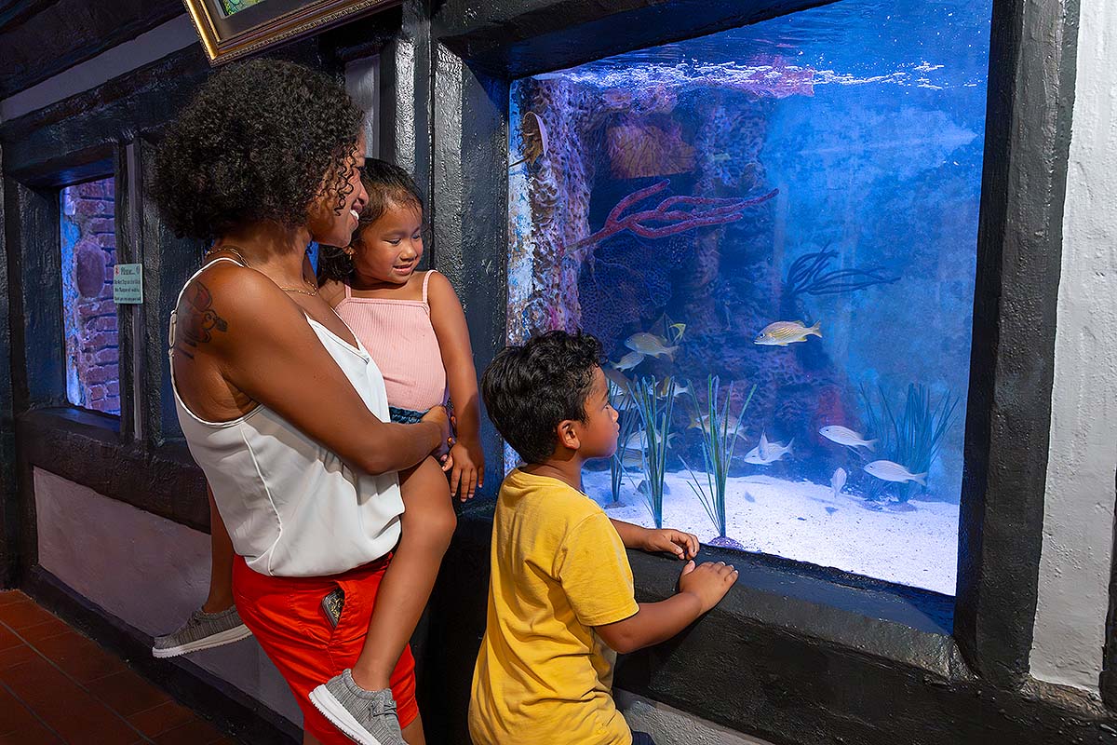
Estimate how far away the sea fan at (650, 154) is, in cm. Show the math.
Endpoints: (607, 153), (692, 146)
Real size ~ 26.5 cm
Apparent size = sqrt((692 - 607)**2 + (153 - 146)**2) = 85 px
Focal length ~ 760 px
Depth = focal length * real size / apparent size = 760 * 26.5 / 85 = 236.9 cm
